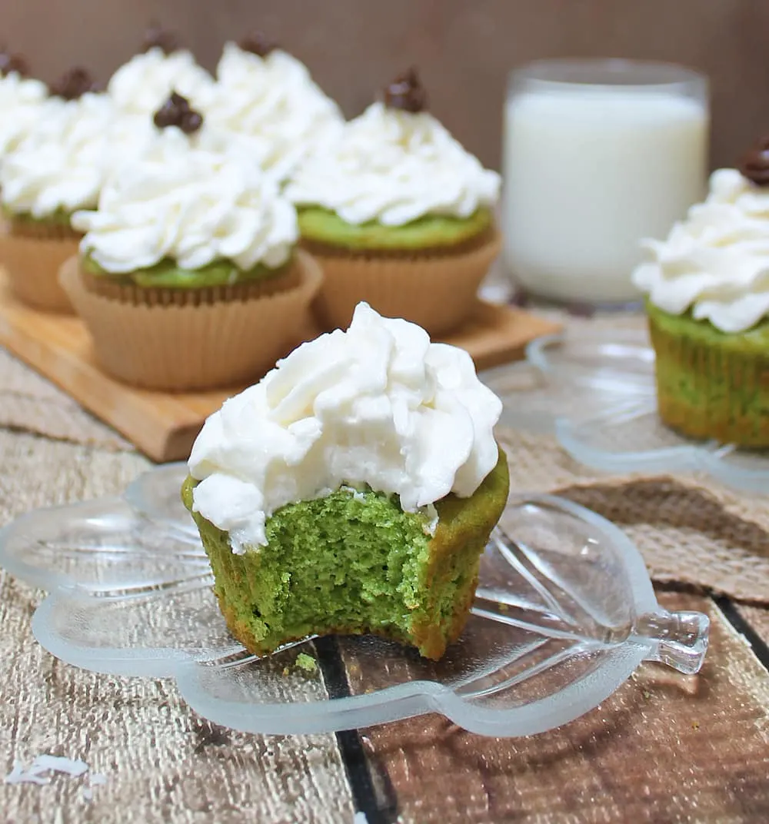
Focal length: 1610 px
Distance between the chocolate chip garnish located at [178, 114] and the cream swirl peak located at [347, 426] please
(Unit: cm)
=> 15.9
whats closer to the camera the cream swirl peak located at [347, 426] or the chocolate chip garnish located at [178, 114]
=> cream swirl peak
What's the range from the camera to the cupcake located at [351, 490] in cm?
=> 33.1
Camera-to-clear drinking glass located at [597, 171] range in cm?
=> 55.5
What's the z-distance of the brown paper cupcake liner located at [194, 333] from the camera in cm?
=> 44.2
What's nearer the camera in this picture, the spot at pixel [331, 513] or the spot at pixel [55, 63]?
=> spot at pixel [331, 513]
